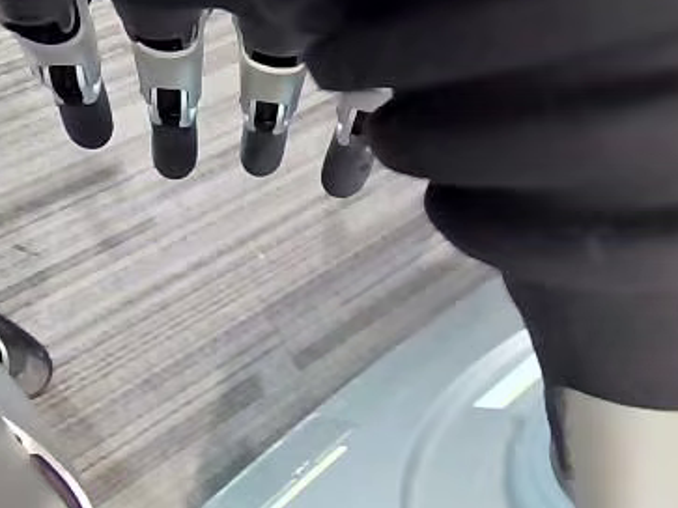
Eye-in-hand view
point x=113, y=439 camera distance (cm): 53.3
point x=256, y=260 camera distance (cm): 61.4
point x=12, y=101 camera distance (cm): 53.2
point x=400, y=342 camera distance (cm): 66.5
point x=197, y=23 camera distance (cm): 13.4
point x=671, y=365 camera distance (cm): 7.0
